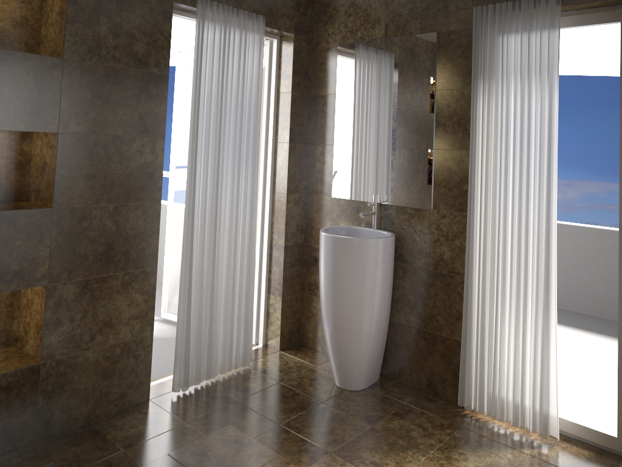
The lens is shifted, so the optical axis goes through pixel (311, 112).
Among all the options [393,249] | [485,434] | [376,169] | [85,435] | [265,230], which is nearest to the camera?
[85,435]

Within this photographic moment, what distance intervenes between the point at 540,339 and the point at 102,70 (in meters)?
2.62

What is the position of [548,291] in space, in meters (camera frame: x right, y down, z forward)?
(1.19, 0.90, 2.63)

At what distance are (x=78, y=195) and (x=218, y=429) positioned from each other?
50.0 inches

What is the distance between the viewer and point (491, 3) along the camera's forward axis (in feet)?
9.82

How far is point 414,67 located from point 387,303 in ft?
4.70

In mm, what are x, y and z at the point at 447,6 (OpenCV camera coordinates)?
(825, -642, 3174)

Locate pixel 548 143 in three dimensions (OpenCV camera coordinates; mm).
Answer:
(1218, 156, 2690)

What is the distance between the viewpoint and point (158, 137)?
9.55ft

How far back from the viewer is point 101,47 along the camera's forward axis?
2671 millimetres

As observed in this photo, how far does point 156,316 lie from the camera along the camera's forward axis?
4274mm

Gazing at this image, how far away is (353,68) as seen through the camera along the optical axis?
3605 millimetres

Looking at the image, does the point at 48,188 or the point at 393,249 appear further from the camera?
the point at 393,249

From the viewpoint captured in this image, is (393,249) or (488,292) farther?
(393,249)

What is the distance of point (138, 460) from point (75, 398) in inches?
18.7

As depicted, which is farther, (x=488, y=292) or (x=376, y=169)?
(x=376, y=169)

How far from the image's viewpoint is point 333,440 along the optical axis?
2.54 metres

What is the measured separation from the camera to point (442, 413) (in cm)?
285

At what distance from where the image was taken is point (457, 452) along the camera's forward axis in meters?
2.49

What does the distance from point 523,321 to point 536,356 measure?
17 cm

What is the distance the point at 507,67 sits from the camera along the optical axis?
9.40ft

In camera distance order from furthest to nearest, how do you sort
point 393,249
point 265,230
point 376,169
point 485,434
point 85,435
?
point 265,230
point 376,169
point 393,249
point 485,434
point 85,435

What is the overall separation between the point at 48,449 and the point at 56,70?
68.0 inches
